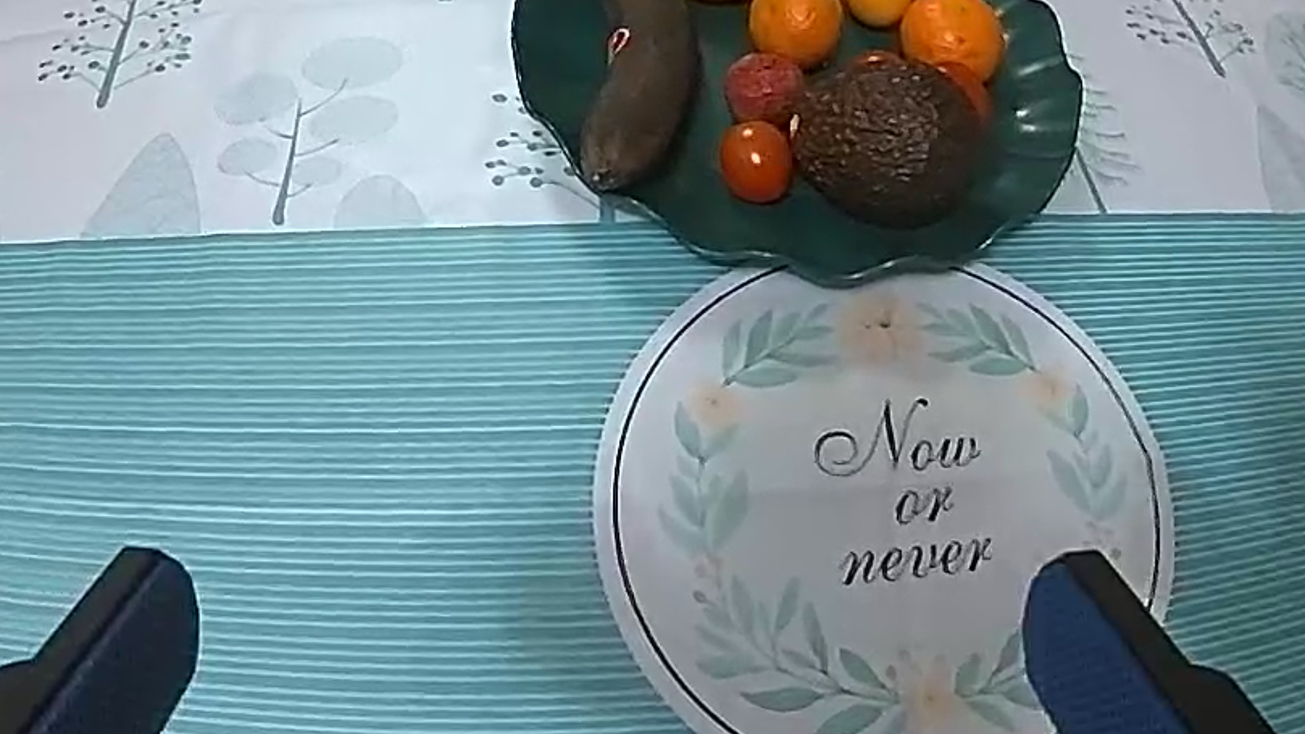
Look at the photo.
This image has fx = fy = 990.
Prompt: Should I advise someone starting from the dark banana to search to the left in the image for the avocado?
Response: no

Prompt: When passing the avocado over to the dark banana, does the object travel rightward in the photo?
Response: no

